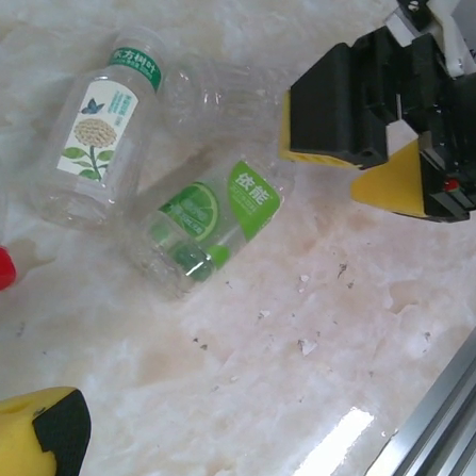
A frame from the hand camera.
- Planning a pinch grasp on the white printed label at (109, 105): how wide is it? Report lengths in meters.
- ~0.029 m.
